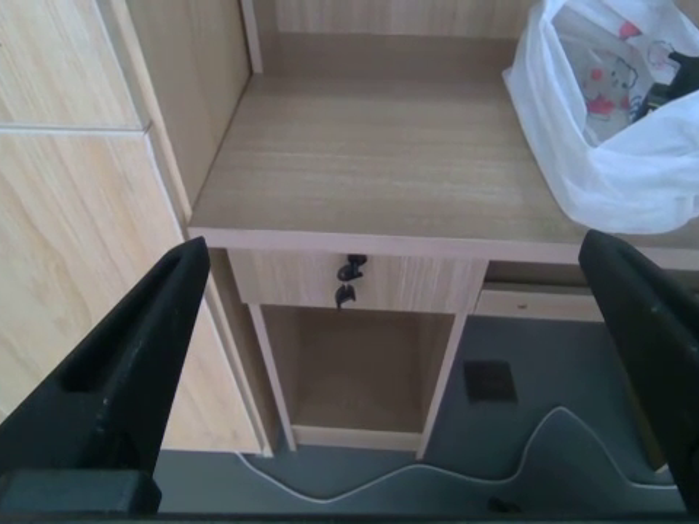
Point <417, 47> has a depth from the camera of 69 cm.
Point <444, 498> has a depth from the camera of 89 cm.
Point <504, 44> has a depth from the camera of 70 cm.
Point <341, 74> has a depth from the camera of 64 cm.
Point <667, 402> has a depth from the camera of 9 cm.
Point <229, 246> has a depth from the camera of 47 cm.
